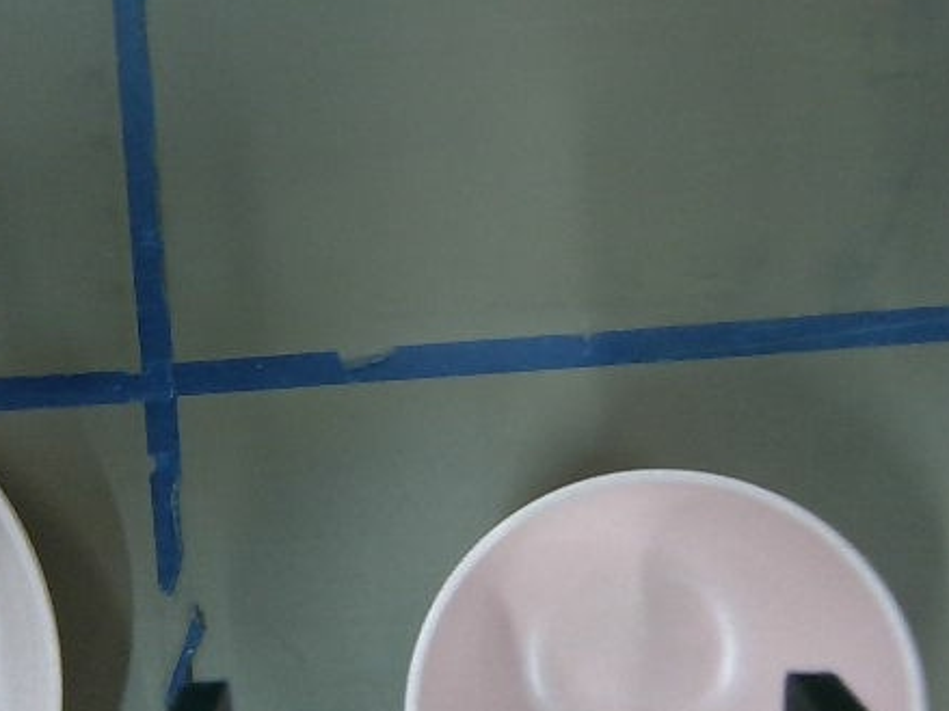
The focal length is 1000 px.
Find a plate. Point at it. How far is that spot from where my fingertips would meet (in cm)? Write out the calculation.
Where the fingertips would meet: at (502, 710), depth ≈ 16.0 cm
Plate: at (608, 647), depth ≈ 28.7 cm
Forward = object depth - fingertip depth = 28.7 - 16.0 = 12.7 cm
Right of the fingertips ≈ 4.0 cm
Down from the fingertips ≈ 2.7 cm
Straight-line distance = √(forward² + right² + down²) = √(12.7² + 4.0² + 2.7²) = 13.6 cm
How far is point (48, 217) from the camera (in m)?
0.293
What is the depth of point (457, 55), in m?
0.281
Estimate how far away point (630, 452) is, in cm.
28.3
